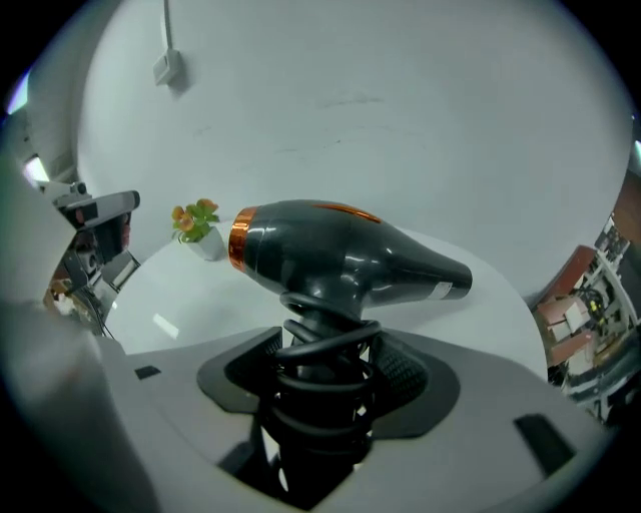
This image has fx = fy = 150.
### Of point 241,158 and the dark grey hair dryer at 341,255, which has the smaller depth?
the dark grey hair dryer at 341,255

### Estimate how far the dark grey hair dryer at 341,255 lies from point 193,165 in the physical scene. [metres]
around 0.599 m

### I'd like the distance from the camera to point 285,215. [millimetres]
around 107 mm

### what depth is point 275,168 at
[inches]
around 14.1 in

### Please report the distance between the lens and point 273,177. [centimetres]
around 37.8 cm

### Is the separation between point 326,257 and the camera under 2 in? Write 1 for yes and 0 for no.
0

